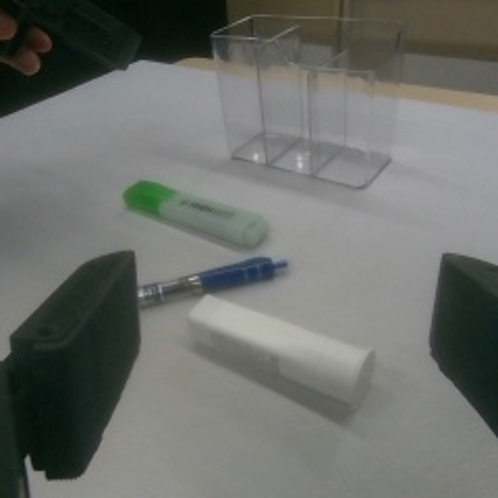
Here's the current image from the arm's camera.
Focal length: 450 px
- the white eraser stick distance from lens: 0.195 m
- the blue pen distance from lens: 0.263 m
- the green highlighter distance from lens: 0.300 m
- the white eraser stick major axis length: 0.089 m
- distance the blue pen at (x=258, y=268) to the white eraser stick at (x=301, y=355): 0.078 m
- the green highlighter real width: 0.024 m
- the white eraser stick grip opening: 0.022 m
